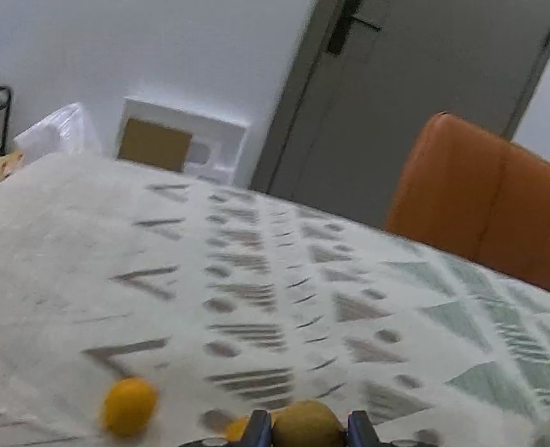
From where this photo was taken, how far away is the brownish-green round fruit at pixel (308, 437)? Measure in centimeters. approx. 12.5 cm
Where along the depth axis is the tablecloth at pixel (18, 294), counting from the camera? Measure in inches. approx. 9.7 in
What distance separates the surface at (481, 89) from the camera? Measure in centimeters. approx. 161.7 cm
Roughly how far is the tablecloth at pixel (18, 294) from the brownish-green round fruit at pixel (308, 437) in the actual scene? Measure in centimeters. approx. 20.4 cm
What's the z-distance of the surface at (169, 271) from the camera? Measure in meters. approx. 0.321 m
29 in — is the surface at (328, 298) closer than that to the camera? yes
